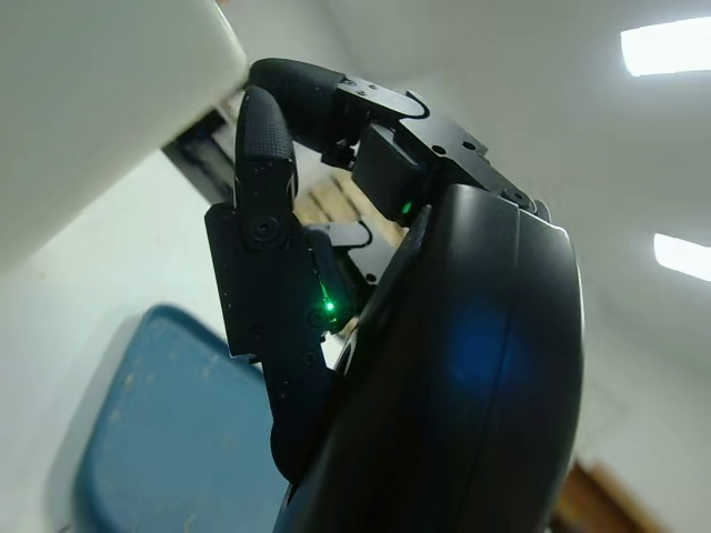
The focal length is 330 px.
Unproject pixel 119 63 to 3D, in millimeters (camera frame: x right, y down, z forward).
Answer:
(-82, -72, 120)

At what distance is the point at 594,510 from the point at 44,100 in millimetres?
3508

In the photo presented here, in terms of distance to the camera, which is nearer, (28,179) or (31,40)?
(31,40)

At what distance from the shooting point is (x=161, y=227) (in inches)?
14.46

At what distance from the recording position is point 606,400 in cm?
278.8

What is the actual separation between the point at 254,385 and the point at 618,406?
11.522ft

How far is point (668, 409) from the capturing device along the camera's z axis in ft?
8.199

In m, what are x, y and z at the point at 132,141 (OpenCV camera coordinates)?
(-0.095, -0.054, 0.149)

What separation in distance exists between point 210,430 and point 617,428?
3.506 meters

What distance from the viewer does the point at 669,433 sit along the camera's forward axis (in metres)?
2.403

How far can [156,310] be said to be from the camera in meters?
0.245

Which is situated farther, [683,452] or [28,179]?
[683,452]

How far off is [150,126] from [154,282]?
179mm

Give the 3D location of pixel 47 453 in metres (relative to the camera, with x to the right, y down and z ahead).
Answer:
(-0.125, 0.080, 0.136)

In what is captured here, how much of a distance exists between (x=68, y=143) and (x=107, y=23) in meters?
0.050

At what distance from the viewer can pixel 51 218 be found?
0.154 metres

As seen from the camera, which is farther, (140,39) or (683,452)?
(683,452)

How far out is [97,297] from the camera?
22.1 centimetres

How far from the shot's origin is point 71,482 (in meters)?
0.136

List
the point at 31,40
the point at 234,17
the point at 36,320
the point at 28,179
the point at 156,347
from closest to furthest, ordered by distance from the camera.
the point at 31,40, the point at 28,179, the point at 36,320, the point at 156,347, the point at 234,17

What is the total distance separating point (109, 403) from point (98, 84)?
0.500 feet

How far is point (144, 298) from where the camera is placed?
0.859 feet

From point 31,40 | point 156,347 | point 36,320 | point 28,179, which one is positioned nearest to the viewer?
point 31,40
